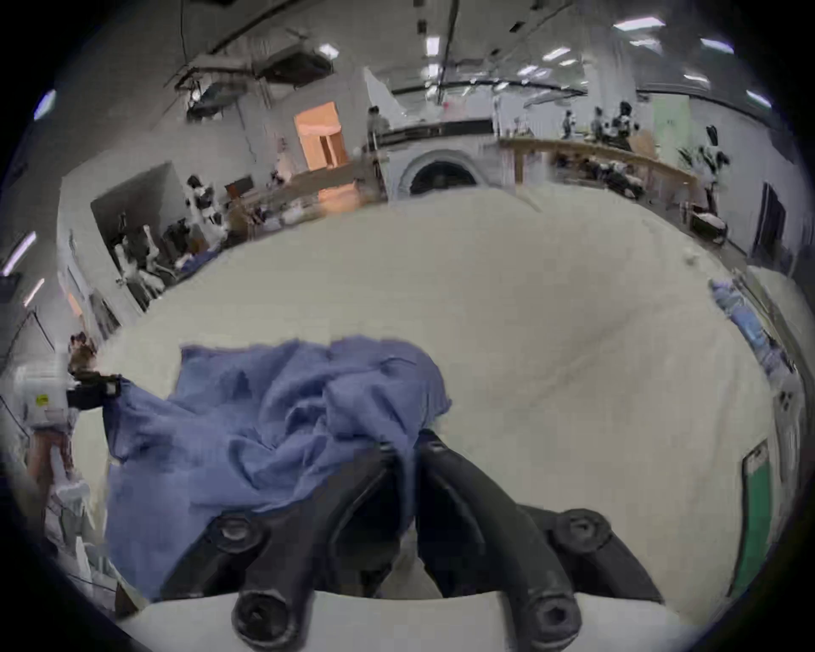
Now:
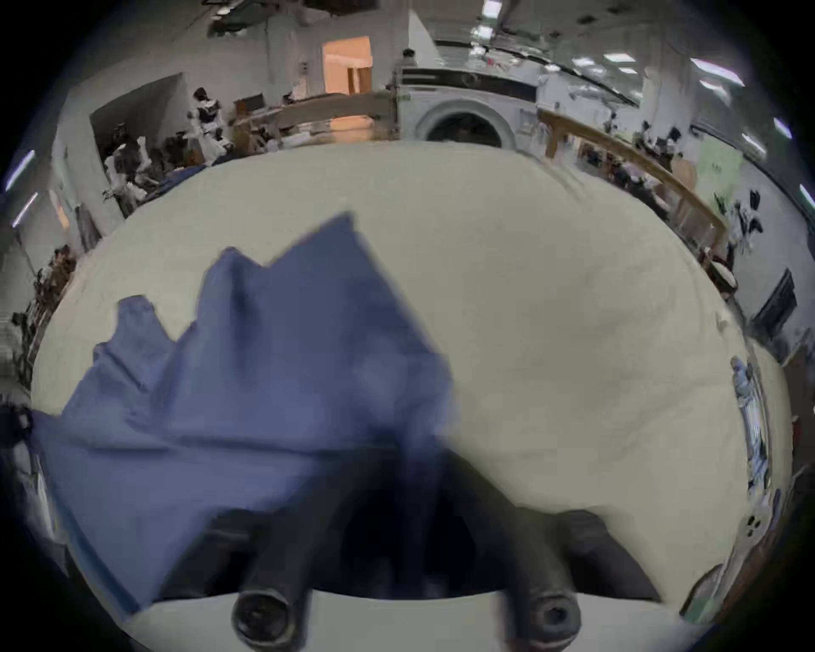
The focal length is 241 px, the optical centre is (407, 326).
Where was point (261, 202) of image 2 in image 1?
[304, 270]
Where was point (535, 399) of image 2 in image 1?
[527, 338]
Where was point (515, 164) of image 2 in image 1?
[489, 198]
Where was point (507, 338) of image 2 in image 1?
[502, 313]
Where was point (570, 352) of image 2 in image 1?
[545, 311]
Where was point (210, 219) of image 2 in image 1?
[262, 288]
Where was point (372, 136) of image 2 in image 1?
[361, 200]
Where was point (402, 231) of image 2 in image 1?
[421, 271]
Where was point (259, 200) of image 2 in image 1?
[301, 269]
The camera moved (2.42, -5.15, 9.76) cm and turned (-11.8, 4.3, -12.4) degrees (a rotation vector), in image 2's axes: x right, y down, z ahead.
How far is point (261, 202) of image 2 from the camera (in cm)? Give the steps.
Match in image 1: (304, 270)
Lens distortion: too large to triangulate
Depth ≈ 28.8 cm
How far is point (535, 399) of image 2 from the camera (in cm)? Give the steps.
Match in image 1: (527, 338)
Lens distortion: too large to triangulate
Depth ≈ 12.2 cm
